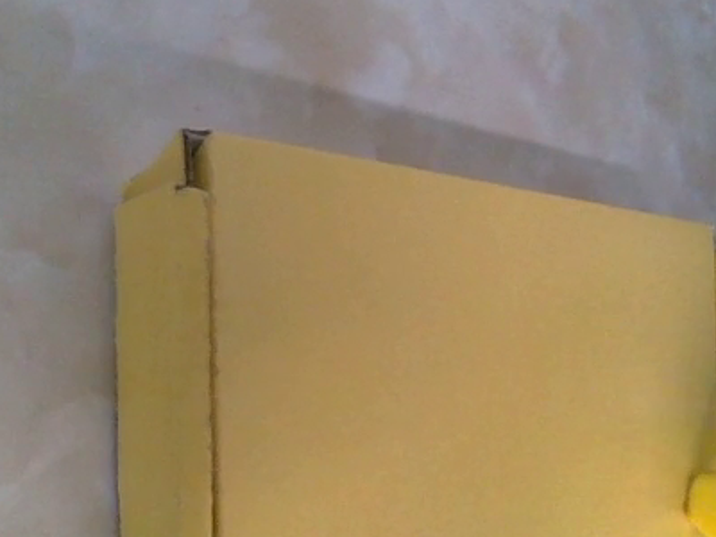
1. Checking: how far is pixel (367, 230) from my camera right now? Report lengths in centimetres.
13.8 cm.
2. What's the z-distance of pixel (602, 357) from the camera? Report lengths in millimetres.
192 mm.
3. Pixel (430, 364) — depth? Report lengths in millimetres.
147 mm.
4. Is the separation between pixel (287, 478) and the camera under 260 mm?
Yes.
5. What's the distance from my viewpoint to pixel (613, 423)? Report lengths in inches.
7.6 in.
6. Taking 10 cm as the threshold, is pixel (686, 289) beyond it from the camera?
Yes.
